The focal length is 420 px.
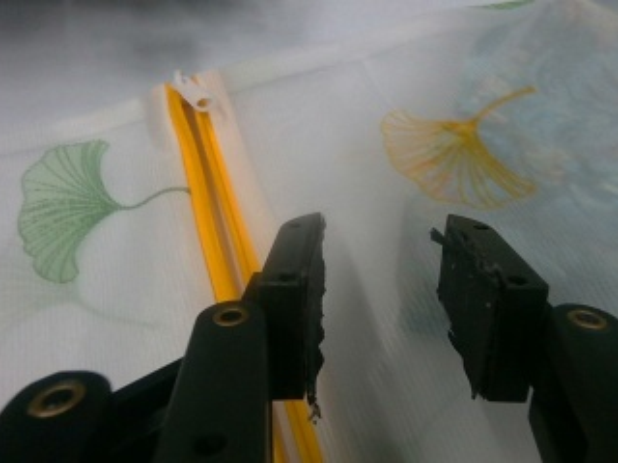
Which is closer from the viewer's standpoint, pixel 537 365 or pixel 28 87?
pixel 537 365

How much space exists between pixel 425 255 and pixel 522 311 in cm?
6.5

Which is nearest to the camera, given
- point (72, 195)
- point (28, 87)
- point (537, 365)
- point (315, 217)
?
point (537, 365)

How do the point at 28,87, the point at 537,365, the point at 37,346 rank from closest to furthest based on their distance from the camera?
1. the point at 537,365
2. the point at 37,346
3. the point at 28,87

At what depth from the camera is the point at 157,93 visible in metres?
0.172

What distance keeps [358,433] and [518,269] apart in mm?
64

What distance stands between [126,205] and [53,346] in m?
0.049

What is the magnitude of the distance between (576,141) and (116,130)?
17.5 centimetres

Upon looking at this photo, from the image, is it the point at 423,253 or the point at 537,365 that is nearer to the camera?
the point at 537,365

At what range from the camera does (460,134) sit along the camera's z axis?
15.5 cm

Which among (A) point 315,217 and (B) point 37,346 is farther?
(B) point 37,346

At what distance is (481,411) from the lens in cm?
10.1

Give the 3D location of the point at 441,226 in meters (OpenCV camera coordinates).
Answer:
(0.044, -0.002, 0.136)

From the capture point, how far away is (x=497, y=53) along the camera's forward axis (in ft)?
0.578

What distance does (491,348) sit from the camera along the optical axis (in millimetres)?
71

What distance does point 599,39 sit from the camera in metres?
0.178

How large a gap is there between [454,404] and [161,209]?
110 mm

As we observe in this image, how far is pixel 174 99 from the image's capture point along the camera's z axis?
0.542 ft

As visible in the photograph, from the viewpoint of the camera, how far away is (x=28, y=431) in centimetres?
5.3

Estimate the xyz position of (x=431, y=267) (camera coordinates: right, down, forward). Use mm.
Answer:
(39, 11, 129)

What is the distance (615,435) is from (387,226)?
97 millimetres

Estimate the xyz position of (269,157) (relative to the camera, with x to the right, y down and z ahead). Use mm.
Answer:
(-14, -27, 155)

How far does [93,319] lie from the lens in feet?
0.425
